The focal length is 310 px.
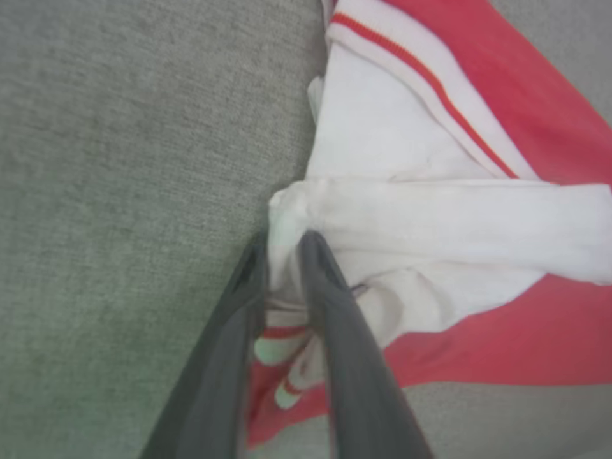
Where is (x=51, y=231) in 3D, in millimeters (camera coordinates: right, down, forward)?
(-68, 0, 81)

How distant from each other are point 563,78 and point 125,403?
24.1cm

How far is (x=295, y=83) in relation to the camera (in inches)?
4.14

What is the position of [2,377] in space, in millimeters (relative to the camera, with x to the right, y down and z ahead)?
(-80, 39, 79)

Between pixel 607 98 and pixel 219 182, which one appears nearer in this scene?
pixel 219 182

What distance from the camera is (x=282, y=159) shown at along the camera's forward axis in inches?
4.12

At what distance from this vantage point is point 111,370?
9.0cm

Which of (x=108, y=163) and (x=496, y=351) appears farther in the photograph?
(x=496, y=351)

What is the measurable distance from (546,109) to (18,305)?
217mm

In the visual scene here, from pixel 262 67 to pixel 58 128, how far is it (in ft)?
0.203

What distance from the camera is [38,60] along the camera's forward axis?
0.077 metres

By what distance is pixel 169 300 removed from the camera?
0.308 feet

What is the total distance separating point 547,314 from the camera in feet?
0.540

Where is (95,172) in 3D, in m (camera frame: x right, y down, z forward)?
(-0.058, -0.016, 0.084)

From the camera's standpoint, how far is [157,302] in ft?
0.304

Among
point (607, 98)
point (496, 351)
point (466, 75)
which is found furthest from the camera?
point (607, 98)

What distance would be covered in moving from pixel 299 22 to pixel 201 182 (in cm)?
6.6

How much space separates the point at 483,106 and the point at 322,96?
74mm

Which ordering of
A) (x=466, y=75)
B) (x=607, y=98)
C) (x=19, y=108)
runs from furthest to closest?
(x=607, y=98), (x=466, y=75), (x=19, y=108)

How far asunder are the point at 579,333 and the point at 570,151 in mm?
107

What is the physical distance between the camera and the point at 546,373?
0.583ft

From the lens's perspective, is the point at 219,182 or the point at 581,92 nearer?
the point at 219,182

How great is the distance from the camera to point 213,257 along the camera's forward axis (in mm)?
98
